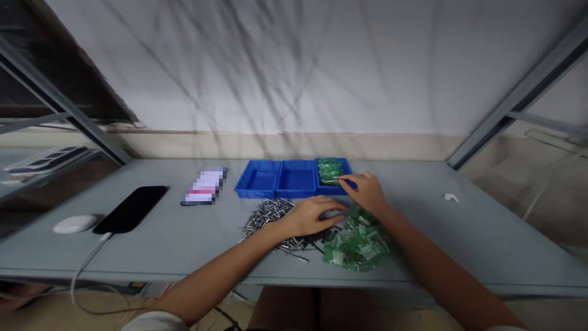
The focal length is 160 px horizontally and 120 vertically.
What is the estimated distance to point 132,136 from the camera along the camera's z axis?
1.811 feet

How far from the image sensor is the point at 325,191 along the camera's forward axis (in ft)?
1.373

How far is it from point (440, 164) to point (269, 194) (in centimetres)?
57.0

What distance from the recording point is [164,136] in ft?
1.759

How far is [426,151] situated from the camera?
524 mm

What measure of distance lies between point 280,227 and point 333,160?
0.910 ft

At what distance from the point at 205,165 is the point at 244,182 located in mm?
204

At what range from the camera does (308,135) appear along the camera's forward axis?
497 mm

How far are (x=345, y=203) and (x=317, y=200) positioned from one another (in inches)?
4.63

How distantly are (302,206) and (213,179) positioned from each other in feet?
0.997

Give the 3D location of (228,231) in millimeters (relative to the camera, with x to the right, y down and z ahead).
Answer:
(-136, 180, 365)

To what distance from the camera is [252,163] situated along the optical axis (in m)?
0.490

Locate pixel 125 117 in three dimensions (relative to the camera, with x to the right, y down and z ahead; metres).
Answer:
(-0.521, -0.196, 0.491)

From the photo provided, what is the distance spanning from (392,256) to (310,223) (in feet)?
0.536

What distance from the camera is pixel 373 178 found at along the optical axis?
1.196ft

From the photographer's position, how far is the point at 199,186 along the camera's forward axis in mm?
464

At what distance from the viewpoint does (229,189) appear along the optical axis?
45.7 cm

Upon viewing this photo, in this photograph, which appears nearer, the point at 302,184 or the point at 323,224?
the point at 323,224

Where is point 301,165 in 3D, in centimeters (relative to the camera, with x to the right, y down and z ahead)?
(2.3, 0.0, 48.7)
